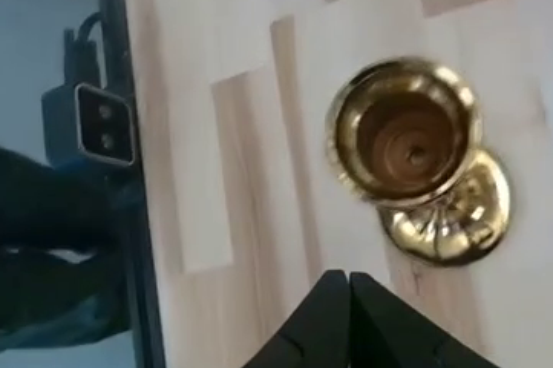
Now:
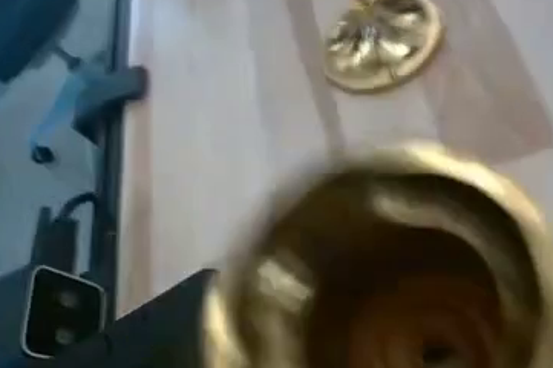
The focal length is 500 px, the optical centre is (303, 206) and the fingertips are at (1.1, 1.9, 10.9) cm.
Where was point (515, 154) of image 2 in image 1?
out of view
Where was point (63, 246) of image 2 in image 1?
[90, 65]
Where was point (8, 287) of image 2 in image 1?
[56, 101]
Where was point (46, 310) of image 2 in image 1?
[92, 120]
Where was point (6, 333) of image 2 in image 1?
[64, 138]
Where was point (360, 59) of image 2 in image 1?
out of view
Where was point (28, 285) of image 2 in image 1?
[74, 100]
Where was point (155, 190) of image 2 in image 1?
[161, 14]
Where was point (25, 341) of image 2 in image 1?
[82, 144]
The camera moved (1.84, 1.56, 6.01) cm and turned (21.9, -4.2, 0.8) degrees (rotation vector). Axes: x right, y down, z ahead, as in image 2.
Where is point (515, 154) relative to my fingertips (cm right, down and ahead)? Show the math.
Same point in image 1: out of view, so can't triangulate
Depth by eye ≈ 21.1 cm
Right of the camera = (x − centre x) × depth ÷ focal length = (515 − 303) × 21.1 ÷ 500 = 8.9 cm
Down from the camera = (y − centre y) × depth ÷ focal length = (154 − 206) × 21.1 ÷ 500 = -2.2 cm
From the fingertips = (right, down, depth) − fingertips = (8.9, -2.2, 21.1) − (1.1, 1.9, 10.9) = (7.8, -4.1, 10.2) cm
If I closed now, would that point be between the fingertips? no
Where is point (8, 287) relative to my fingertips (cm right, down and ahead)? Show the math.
Same point in image 1: (56, 101)
Lens distortion: small
With the camera's turn undone = (56, 101) rotated by (-21.9, 4.2, -0.8) degrees = (101, 298)
Parallax in x = 101 − 8 = 93 px
Pixels from centre = 101 − 303 = -202 px
Depth = (focal length × move right − pixels from centre × move ahead) ÷ parallax = (500 × 1.84 − (-202) × 6.01) ÷ 93 = (920 − (-1214.02)) ÷ 93 = 2134.02 ÷ 93 = 22.9 cm
Right of the camera ≈ -13.7 cm
Down from the camera ≈ 3.7 cm
From the fingertips = (right, down, depth) − fingertips = (-13.7, 3.7, 22.9) − (1.1, 1.9, 10.9) = (-14.8, 1.8, 12.0) cm
If I closed now, would that point be between the fingertips? no
